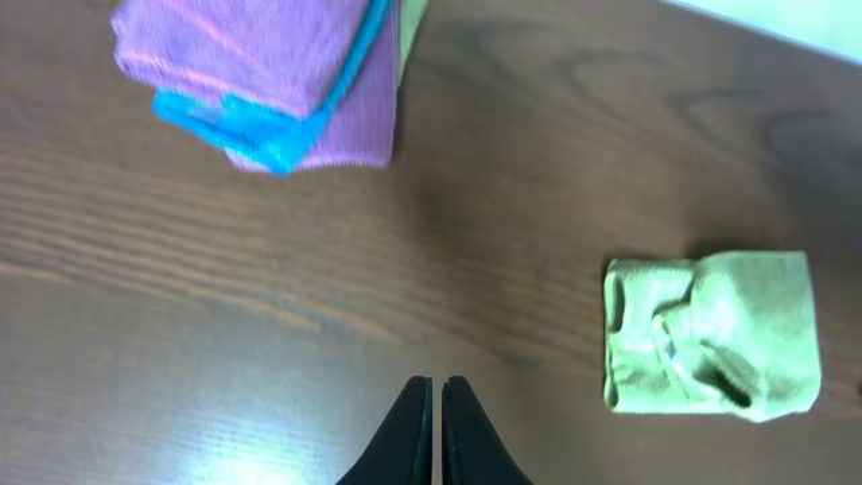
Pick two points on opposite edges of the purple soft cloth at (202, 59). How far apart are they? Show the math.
Physical span ≈ 11.5 cm
Edges: (117, 59), (344, 59)
Span in the image = 344 - 117 = 227 px
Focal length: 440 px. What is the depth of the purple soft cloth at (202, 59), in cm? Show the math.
Distance = focal length * physical span / span in the image = 440 * 11.5 / 227 = 22.3 cm
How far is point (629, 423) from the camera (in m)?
0.335
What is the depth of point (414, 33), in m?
0.330
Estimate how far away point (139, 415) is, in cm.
27.4
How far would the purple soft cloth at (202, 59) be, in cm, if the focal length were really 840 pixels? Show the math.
Distance = focal length * physical span / span in the image = 840 * 11.5 / 227 = 42.6 cm
